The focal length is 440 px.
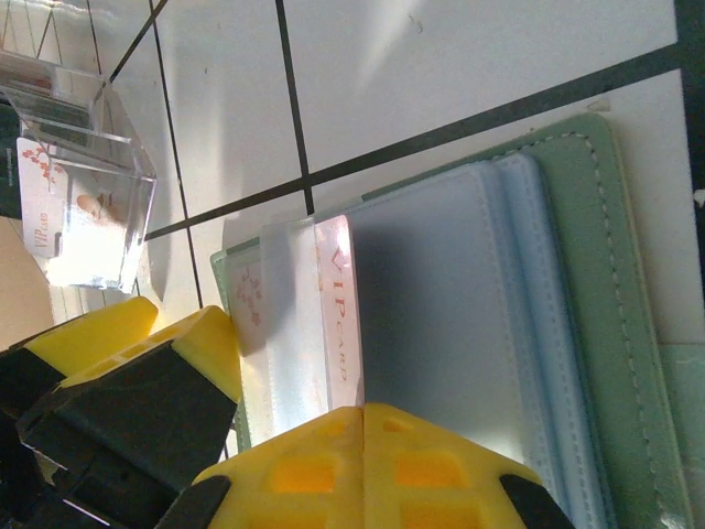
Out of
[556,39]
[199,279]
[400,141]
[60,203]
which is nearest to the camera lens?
[556,39]

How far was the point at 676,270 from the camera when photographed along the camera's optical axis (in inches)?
2.78

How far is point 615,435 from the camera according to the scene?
0.080 m

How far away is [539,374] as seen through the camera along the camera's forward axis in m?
0.086

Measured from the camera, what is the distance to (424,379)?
0.109 metres

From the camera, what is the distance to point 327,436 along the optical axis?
0.247 ft

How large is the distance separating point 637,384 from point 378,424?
0.153 feet

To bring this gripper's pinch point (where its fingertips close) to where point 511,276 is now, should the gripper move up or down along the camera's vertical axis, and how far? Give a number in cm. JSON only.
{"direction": "up", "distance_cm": 3.3}

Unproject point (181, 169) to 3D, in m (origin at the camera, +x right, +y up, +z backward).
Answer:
(-0.083, 0.048, -0.210)

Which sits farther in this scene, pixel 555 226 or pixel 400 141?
pixel 400 141

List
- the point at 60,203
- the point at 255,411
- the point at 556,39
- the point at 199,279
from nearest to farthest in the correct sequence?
the point at 556,39 < the point at 255,411 < the point at 199,279 < the point at 60,203

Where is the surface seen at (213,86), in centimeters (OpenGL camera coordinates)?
(-5.6, 7.4, -17.4)

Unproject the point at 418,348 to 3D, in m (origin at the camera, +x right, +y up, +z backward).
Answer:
(0.017, -0.020, -0.110)

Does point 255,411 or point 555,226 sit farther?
point 255,411

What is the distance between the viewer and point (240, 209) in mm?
173

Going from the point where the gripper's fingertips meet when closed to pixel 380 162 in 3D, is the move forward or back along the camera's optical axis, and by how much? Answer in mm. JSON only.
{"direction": "forward", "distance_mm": 22}

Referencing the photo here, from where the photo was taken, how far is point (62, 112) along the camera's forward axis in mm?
235

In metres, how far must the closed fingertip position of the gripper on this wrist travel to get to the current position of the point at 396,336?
0.029

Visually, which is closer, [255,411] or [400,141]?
[400,141]

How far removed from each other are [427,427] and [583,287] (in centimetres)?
3.9

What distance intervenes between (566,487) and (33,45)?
1.818ft

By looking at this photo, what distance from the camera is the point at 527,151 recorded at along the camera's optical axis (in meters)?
0.085

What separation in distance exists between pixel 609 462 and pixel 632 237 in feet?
0.140

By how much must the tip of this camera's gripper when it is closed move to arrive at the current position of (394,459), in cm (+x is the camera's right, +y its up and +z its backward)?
(0.5, 0.4, 2.5)

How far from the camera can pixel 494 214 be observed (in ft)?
0.289

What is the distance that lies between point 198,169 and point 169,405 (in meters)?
0.104
